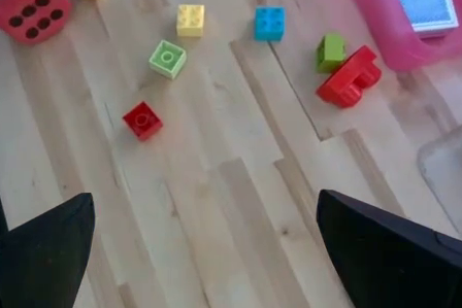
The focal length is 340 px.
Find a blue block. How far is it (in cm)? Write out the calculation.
Pixel: (269, 15)
Opposite edges: (270, 6), (270, 40)
Apparent size = 40 - 6 = 34 px
Actual size ≈ 3.9 cm
Distance = focal length * actual size / apparent size = 340 * 3.9 / 34 = 39.0 cm
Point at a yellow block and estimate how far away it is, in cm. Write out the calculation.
Pixel: (191, 11)
Opposite edges: (190, 5), (190, 36)
Apparent size = 36 - 5 = 31 px
Actual size ≈ 3.6 cm
Distance = focal length * actual size / apparent size = 340 * 3.6 / 31 = 39.5 cm
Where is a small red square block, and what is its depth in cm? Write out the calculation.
Pixel: (140, 118)
Opposite edges: (133, 109), (153, 134)
Apparent size = sqrt((153 - 133)^2 + (134 - 109)^2) = 32 px
Actual size ≈ 3.6 cm
Distance = focal length * actual size / apparent size = 340 * 3.6 / 32 = 38.2 cm
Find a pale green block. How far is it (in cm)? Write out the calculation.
Pixel: (168, 57)
Opposite edges: (160, 73), (175, 45)
Apparent size = sqrt((175 - 160)^2 + (73 - 45)^2) = 32 px
Actual size ≈ 3.8 cm
Distance = focal length * actual size / apparent size = 340 * 3.8 / 32 = 40.4 cm
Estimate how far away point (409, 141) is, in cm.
36.4
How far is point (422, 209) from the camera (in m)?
0.35
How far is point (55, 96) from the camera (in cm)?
41.2
